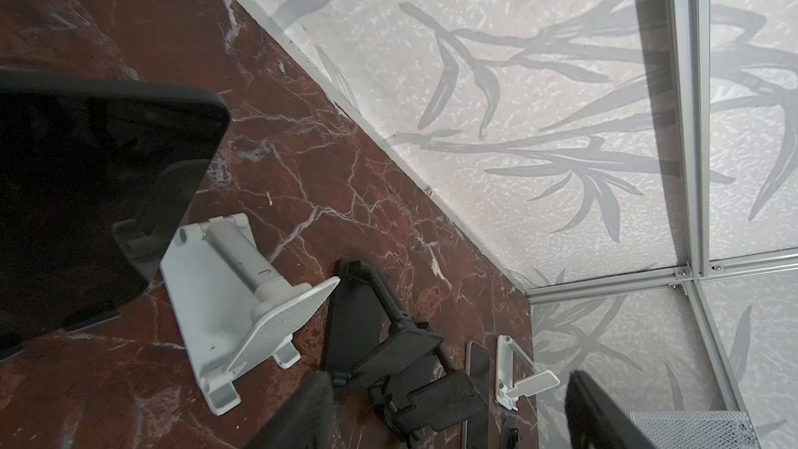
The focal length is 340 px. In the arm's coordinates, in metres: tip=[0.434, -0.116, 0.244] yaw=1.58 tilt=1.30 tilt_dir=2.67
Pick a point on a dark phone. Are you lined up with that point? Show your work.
Dark phone: at (70, 209)
Going straight down, the gripper lands at: (94, 413)
Error right in the image ≈ -0.069 m
Error up in the image ≈ 0.056 m
Image right, in the arm's axes = (cos(yaw), sin(yaw)) = (cos(1.58), sin(1.58)) = (-0.009, 1.000)
Image up, in the arm's axes = (-sin(yaw), cos(yaw)) = (-1.000, -0.009)
Move = error right · image right + error up · image up = -0.069 · (-0.009, 1.000) + 0.056 · (-1.000, -0.009) = (-0.055, -0.070) m
New position = tip + move = (0.434, -0.116) + (-0.055, -0.070) = (0.379, -0.186) m
Distance to move = √((-0.055)² + (-0.070)²) = 0.089 m
Lined up (within 0.02 m)? 0.089 ≥ 0.02, so no
